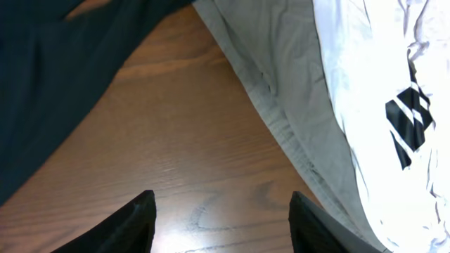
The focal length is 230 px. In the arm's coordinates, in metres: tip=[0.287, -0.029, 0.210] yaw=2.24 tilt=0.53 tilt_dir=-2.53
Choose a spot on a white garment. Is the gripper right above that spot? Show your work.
White garment: pixel (369, 29)
Spot straight below the gripper: (217, 167)
Gap right in the image ≈ 0.210 m
Gap up in the image ≈ 0.193 m
Image right, in the arm's axes = (cos(yaw), sin(yaw)) = (cos(2.24), sin(2.24)) = (-0.620, 0.784)
Image up, in the arm's axes = (-sin(yaw), cos(yaw)) = (-0.784, -0.620)
Move = gap right * image right + gap up * image up = 0.210 * (-0.620, 0.784) + 0.193 * (-0.784, -0.620) = (-0.282, 0.045) m
Target = tip + move = (0.287, -0.029) + (-0.282, 0.045) = (0.005, 0.016) m
Distance to move = sqrt((-0.282)^2 + 0.045^2) = 0.286 m
Lined up (within 0.02 m)? 0.286 >= 0.02, so no
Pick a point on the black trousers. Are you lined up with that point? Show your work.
Black trousers: pixel (63, 56)
Spot straight below the gripper: (217, 167)
Gap right in the image ≈ -0.218 m
Gap up in the image ≈ 0.151 m
Image right, in the arm's axes = (cos(yaw), sin(yaw)) = (cos(2.24), sin(2.24)) = (-0.620, 0.784)
Image up, in the arm's axes = (-sin(yaw), cos(yaw)) = (-0.784, -0.620)
Move = gap right * image right + gap up * image up = -0.218 * (-0.620, 0.784) + 0.151 * (-0.784, -0.620) = (0.017, -0.265) m
Target = tip + move = (0.287, -0.029) + (0.017, -0.265) = (0.304, -0.294) m
Distance to move = sqrt(0.017^2 + (-0.265)^2) = 0.266 m
Lined up (within 0.02 m)? 0.266 >= 0.02, so no
